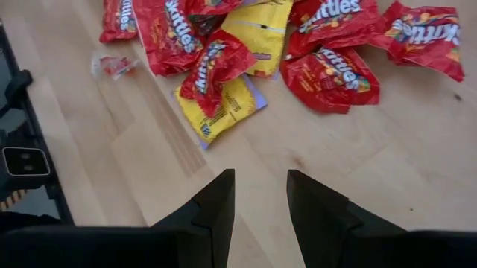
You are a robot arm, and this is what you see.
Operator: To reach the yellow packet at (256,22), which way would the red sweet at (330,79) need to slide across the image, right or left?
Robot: left
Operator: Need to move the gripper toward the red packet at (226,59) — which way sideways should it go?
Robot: left
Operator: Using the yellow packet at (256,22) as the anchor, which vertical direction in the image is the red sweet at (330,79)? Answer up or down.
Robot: down
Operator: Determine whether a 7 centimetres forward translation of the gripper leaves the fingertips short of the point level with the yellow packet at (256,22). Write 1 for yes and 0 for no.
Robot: 1
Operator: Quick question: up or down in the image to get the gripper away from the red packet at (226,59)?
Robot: down
